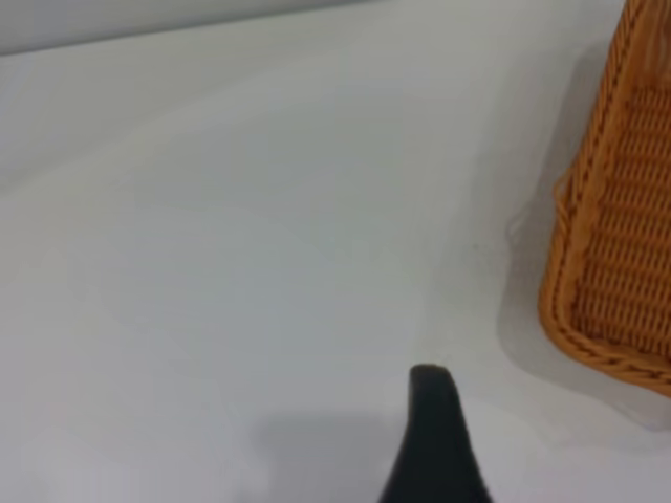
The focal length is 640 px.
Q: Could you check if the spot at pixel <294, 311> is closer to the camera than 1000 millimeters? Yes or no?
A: yes
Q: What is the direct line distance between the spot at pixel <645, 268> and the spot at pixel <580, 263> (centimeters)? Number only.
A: 4.8
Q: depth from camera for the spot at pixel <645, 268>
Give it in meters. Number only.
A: 0.474
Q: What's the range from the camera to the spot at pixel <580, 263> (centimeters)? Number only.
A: 47.2
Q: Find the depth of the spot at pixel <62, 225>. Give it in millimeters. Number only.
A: 543
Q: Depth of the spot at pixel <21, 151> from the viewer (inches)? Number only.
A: 22.3
